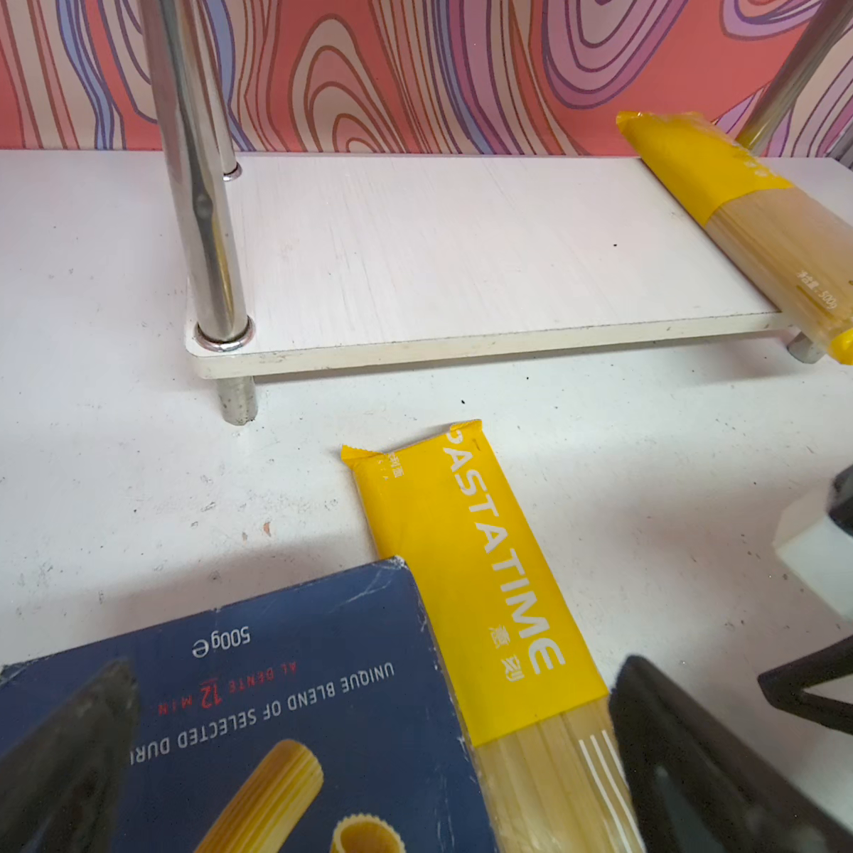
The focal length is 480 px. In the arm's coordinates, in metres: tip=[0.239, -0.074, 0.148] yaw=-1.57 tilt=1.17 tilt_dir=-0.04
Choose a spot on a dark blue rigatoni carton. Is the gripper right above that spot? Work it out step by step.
Dark blue rigatoni carton: at (299, 748)
Going straight down, the gripper lands at: (343, 751)
Offset right in the picture ≈ -0.013 m
Offset up in the picture ≈ 0.001 m
Picture right, in the arm's axes = (cos(yaw), sin(yaw)) = (cos(-1.57), sin(-1.57)) = (0.001, -1.000)
Picture up, in the arm's axes = (-sin(yaw), cos(yaw)) = (1.000, 0.001)
Move = offset right · picture right + offset up · picture up = -0.013 · (0.001, -1.000) + 0.001 · (1.000, 0.001) = (0.001, 0.013) m
Goal = tip + move = (0.239, -0.074) + (0.001, 0.013) = (0.240, -0.061) m
Length of the move = √(0.001² + 0.013²) = 0.013 m
Lined up (within 0.02 m)? 0.013 < 0.02, so yes
